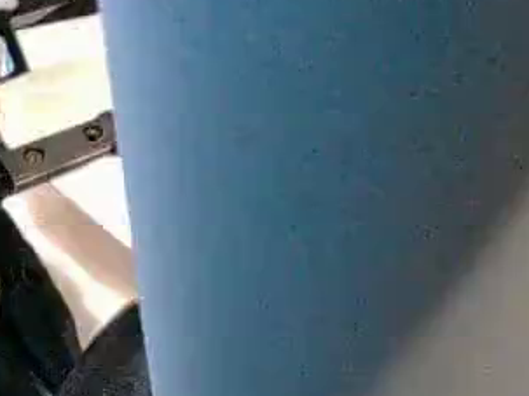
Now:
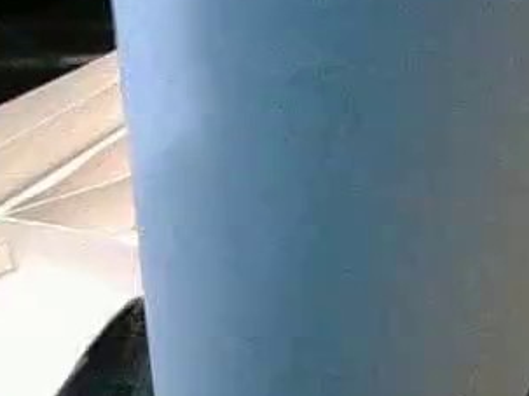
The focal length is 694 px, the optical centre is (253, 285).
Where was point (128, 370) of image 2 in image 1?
on the gripper
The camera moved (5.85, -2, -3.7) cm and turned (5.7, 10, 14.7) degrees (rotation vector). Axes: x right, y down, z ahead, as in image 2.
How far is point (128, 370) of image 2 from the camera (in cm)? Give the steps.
In image 1: it moves with the camera, so can't triangulate
Estimated depth ≈ 8.1 cm
